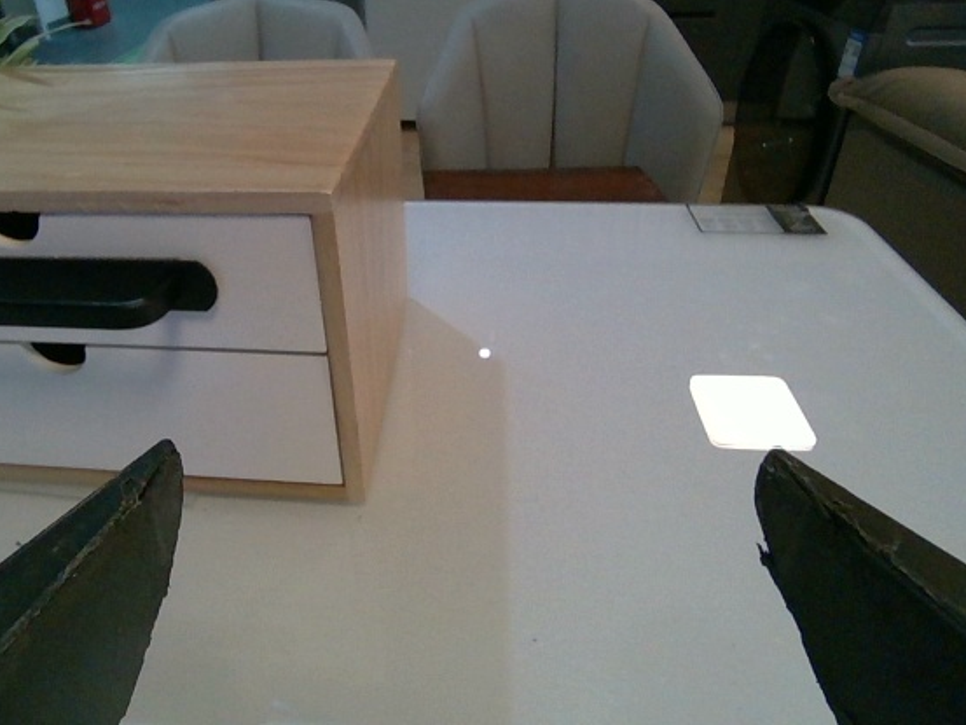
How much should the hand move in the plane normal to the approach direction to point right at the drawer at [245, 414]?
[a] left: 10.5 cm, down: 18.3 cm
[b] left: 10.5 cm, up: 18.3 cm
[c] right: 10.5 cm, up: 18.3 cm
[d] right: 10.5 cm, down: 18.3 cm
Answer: [a] left: 10.5 cm, down: 18.3 cm
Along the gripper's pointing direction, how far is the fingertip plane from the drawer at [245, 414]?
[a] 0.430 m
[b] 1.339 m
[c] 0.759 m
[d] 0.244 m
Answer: [d] 0.244 m
